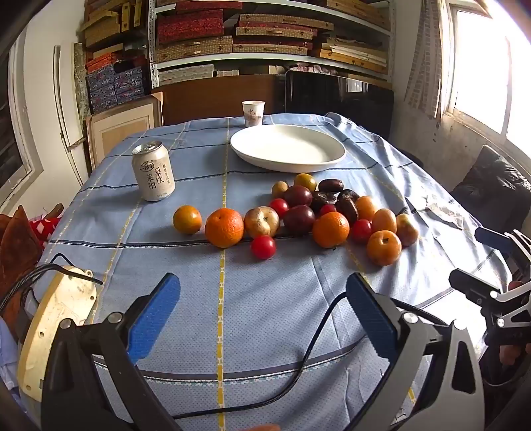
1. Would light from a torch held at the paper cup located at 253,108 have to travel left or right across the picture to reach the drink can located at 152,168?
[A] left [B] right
[A] left
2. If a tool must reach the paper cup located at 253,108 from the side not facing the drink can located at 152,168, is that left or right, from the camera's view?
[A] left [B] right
[B] right
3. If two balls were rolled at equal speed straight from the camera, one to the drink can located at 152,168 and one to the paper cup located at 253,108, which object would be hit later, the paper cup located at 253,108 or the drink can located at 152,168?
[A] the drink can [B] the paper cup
[B] the paper cup
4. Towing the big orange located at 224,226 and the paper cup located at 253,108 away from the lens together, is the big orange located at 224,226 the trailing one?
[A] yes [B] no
[A] yes
